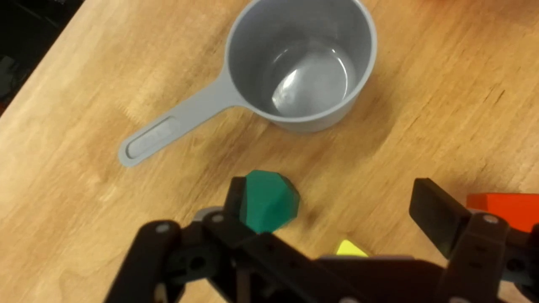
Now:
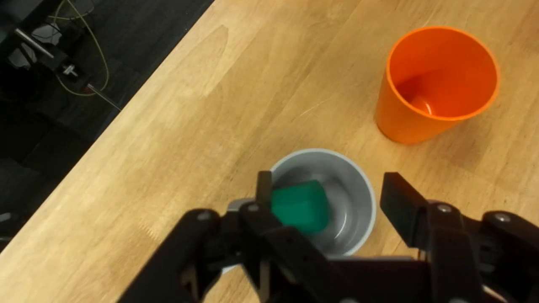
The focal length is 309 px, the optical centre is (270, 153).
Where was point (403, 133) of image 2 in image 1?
out of view
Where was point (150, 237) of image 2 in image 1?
[128, 118]
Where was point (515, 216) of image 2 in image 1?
on the gripper
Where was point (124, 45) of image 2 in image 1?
out of view
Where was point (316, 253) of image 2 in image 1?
on the gripper
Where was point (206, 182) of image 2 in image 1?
[186, 55]
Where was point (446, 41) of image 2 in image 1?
out of view
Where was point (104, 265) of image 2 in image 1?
[82, 145]
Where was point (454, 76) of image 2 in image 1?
out of view
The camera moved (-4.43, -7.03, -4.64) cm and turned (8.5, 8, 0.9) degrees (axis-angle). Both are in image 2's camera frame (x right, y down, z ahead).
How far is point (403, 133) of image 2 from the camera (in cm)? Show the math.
In image 1: out of view, so can't triangulate
Estimated depth ≈ 26.4 cm
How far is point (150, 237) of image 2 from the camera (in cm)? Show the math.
In image 1: (128, 118)
Lens distortion: small
Without the rotation = (128, 118) rotated by (-8.5, -8, -0.9) degrees = (73, 166)
Disparity in x = 73 − 150 = -77 px
Pixels from centre = 73 − 270 = -197 px
Depth = (focal length × move right − pixels from centre × move ahead) ÷ disparity = (309 × (-4.43) − (-197) × (-4.64)) ÷ (-77) = (-1368.87 − 914.08) ÷ (-77) = -2282.95 ÷ (-77) = 29.6 cm
